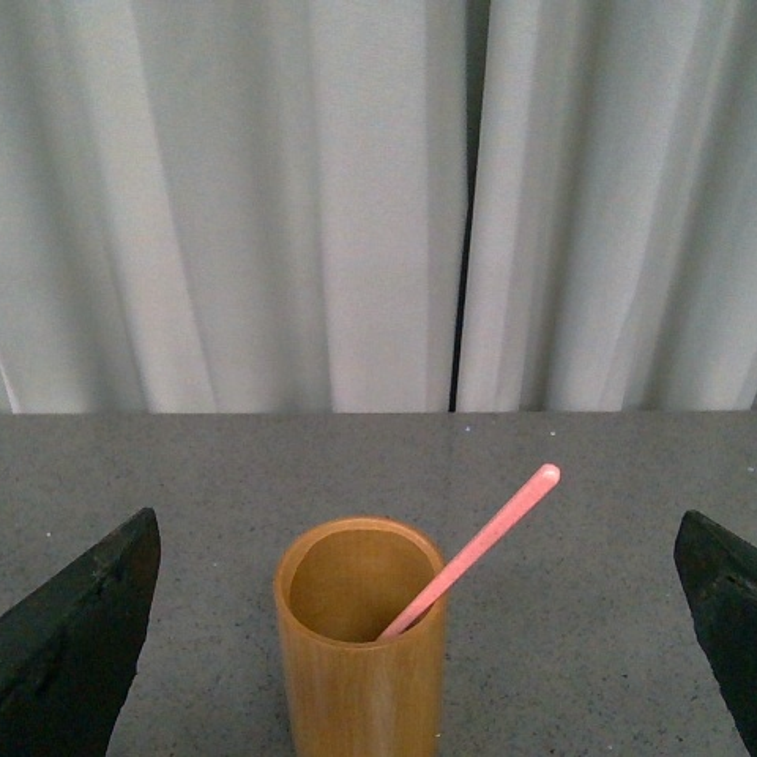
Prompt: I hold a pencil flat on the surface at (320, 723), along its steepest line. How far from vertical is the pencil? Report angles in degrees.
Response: About 1 deg.

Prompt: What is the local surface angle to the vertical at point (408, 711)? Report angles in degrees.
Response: About 0 deg.

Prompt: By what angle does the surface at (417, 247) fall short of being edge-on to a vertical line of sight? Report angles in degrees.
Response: About 6 deg.

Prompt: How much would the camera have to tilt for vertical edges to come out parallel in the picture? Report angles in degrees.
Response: About 28 deg.

